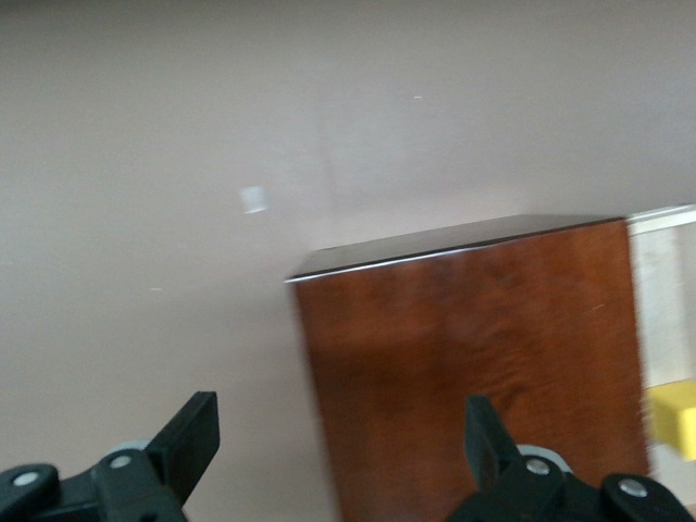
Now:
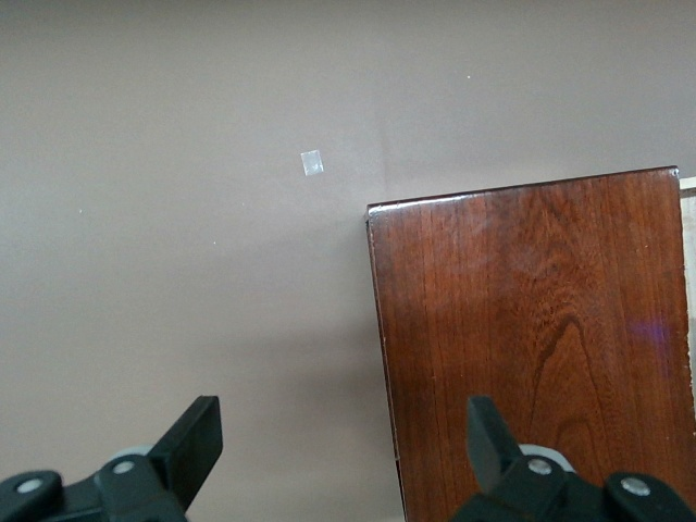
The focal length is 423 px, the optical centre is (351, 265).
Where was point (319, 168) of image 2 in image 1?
[261, 204]
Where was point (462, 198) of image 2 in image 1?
[392, 264]
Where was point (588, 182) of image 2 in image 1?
[533, 239]
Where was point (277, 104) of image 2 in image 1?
[212, 137]
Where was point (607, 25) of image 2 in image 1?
[564, 35]
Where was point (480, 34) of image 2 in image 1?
[428, 50]
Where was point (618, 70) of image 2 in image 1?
[578, 84]
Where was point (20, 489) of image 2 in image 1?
on the gripper
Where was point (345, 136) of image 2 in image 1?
[287, 168]
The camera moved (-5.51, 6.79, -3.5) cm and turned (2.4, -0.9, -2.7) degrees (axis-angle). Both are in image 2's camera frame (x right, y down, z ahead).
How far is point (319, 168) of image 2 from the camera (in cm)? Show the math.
In image 1: (261, 204)
Lens distortion: small
Corrected for the turn = (261, 204) rotated by (-2.4, 0.9, 2.7) degrees = (271, 218)
Shift in y = 218 - 168 = 50 px
Pixels from centre = 218 - 265 = -47 px
Depth = (focal length * move down - pixels from centre * move ahead) / shift = (423 * 6.79 - (-47) * (-3.5)) / 50 = (2872.17 - 164.5) / 50 = 2707.67 / 50 = 54.2 cm
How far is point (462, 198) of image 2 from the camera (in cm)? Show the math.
In image 1: (392, 264)
Lens distortion: small
Corrected for the turn = (392, 264) rotated by (-2.4, 0.9, 2.7) degrees = (398, 284)
Shift in y = 284 - 198 = 86 px
Pixels from centre = 284 - 265 = 19 px
Depth = (focal length * move down - pixels from centre * move ahead) / shift = (423 * 6.79 - 19 * (-3.5)) / 86 = (2872.17 - (-66.5)) / 86 = 2938.67 / 86 = 34.2 cm
